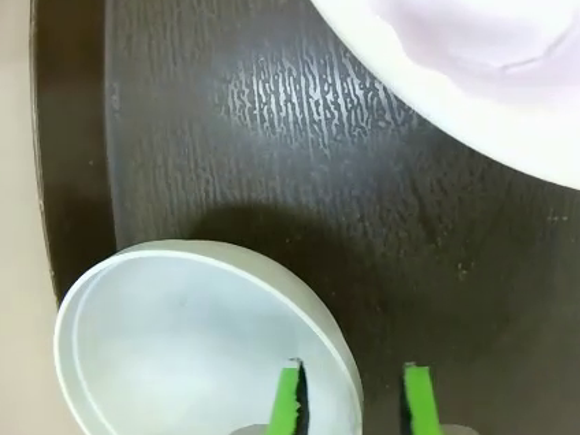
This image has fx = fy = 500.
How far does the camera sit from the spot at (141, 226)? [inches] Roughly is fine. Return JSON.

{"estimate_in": 8}

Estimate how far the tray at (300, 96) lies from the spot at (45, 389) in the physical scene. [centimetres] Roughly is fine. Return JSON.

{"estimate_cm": 22}

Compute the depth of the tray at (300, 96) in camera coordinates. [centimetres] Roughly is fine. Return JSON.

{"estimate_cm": 17}

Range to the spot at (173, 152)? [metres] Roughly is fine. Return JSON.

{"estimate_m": 0.19}

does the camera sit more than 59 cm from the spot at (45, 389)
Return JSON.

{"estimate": false}

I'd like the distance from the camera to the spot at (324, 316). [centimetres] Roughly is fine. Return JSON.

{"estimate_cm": 14}

